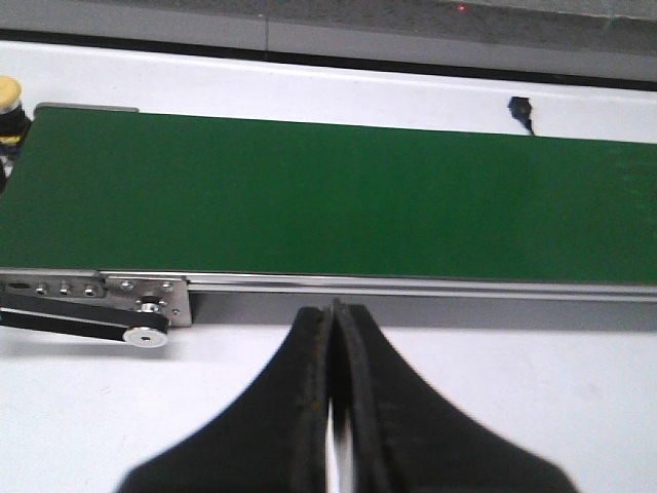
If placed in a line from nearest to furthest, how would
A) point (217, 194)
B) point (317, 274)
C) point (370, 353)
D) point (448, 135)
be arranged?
point (370, 353) → point (317, 274) → point (217, 194) → point (448, 135)

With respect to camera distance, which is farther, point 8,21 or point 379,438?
point 8,21

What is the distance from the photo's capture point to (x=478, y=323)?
1.336ft

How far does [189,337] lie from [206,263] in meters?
0.074

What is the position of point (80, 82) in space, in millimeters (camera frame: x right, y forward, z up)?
(-254, 519, 144)

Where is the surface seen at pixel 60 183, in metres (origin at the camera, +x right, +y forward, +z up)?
(-0.187, 0.353, 0.028)

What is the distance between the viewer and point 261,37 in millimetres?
562

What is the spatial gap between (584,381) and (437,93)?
0.342 meters

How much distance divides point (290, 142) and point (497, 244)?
7.01 inches

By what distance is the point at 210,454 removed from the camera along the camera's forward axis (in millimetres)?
62

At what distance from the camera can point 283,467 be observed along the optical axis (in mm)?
59

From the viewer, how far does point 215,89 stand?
538mm

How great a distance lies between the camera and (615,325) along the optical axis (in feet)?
1.381

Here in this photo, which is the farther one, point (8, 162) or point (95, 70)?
point (95, 70)

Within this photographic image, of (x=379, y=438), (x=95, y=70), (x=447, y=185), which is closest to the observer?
(x=379, y=438)

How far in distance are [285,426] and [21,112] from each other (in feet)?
1.457

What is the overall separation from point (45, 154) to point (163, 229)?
0.365 ft

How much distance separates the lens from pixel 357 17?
54.0 centimetres

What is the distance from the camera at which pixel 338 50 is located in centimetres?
58.0

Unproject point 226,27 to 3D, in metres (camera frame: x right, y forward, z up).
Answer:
(-0.112, 0.550, 0.213)

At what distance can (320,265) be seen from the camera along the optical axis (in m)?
0.338

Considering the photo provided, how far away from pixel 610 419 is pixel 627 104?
1.348ft

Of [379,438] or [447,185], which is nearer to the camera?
[379,438]
